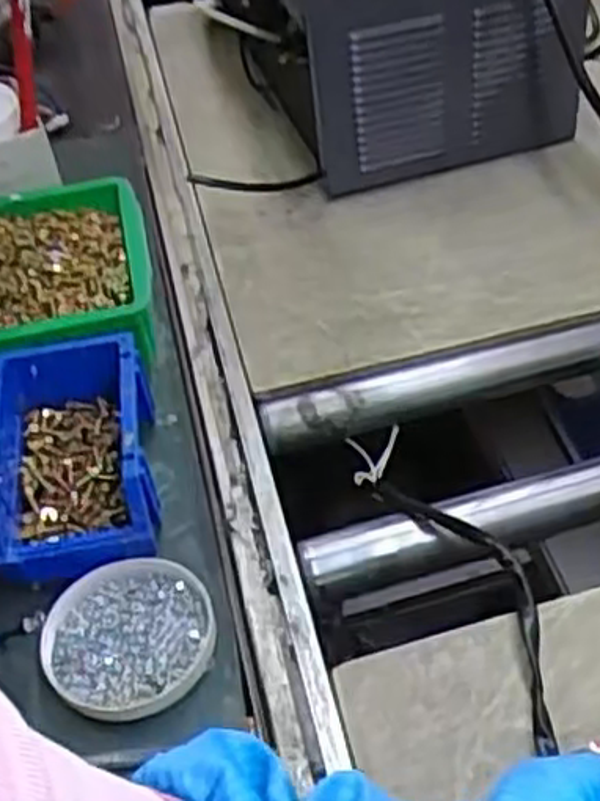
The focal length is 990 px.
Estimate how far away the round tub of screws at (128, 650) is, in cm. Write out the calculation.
Endpoints: (39, 639), (216, 639)
Actual size ≈ 11.3 cm
Apparent size = 216 − 39 = 177 px
Distance from the camera = focal length × actual size ÷ apparent size = 990 × 11.3 ÷ 177 = 63.2 cm
